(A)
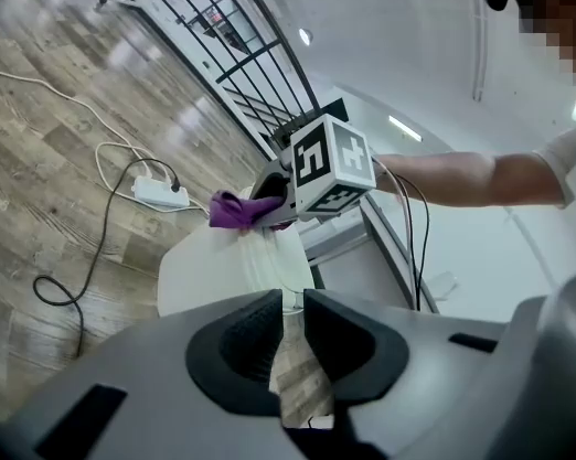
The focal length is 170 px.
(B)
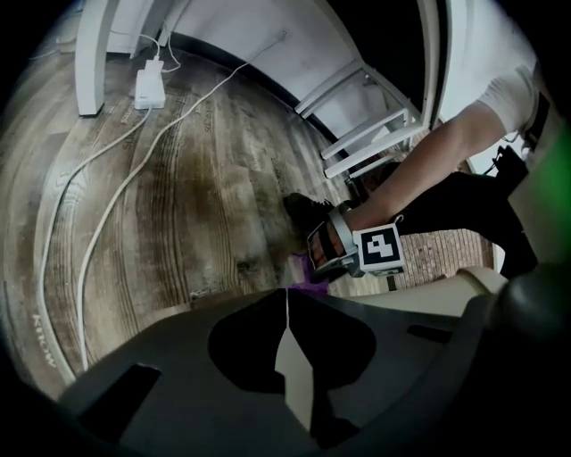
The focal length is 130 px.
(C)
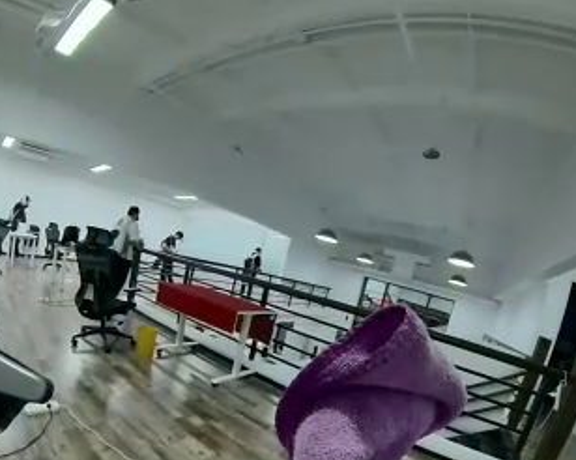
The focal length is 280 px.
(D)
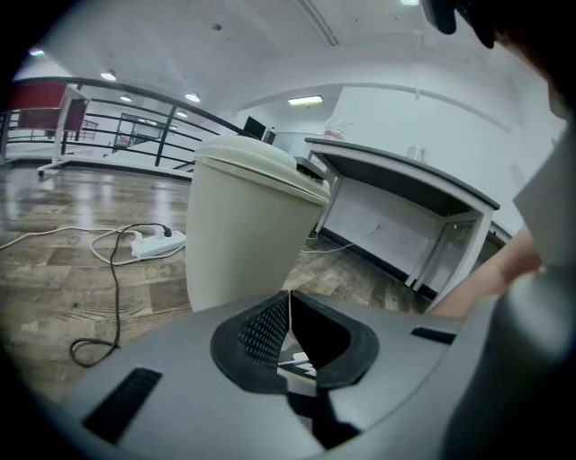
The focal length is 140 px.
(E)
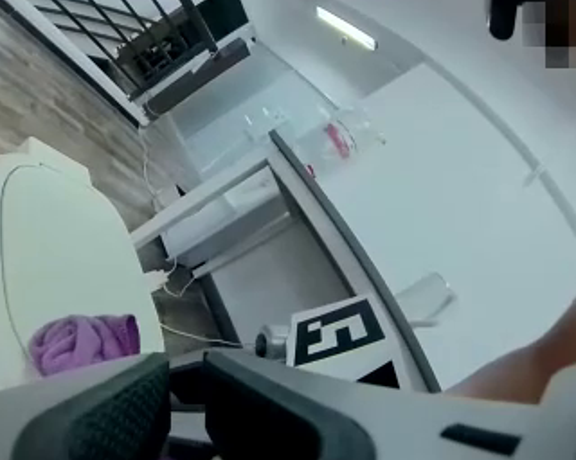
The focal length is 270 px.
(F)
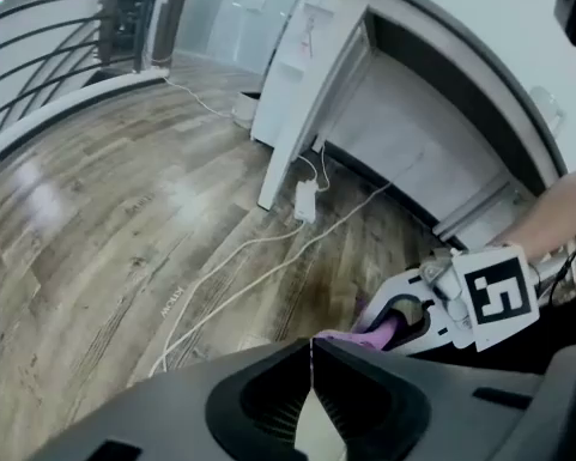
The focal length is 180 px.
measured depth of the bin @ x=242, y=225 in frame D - 14.0cm
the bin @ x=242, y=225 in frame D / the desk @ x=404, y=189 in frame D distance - 110.9cm
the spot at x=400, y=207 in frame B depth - 18.9cm
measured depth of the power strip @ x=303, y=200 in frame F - 76.0cm
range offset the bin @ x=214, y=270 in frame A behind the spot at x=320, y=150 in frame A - 16.7cm
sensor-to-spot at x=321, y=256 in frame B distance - 24.0cm
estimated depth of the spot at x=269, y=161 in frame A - 226.8cm
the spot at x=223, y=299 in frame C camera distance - 253.9cm
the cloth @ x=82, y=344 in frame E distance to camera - 12.8cm
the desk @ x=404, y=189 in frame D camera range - 77.5cm
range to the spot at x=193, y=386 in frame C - 217.1cm
